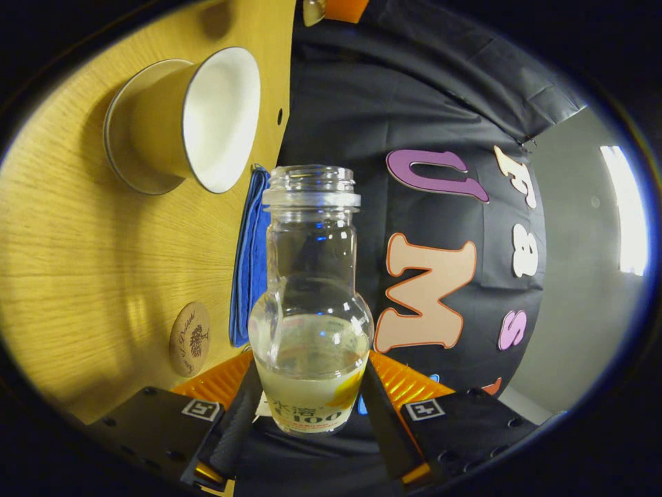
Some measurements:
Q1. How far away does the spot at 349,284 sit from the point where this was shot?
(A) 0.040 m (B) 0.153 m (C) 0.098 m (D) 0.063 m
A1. (C)

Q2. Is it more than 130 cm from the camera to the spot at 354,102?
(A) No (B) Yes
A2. (A)

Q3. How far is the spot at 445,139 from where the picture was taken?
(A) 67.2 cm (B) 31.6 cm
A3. (A)

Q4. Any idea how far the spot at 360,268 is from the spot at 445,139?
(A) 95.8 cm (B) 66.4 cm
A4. (B)

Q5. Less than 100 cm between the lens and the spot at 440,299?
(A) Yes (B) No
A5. (A)

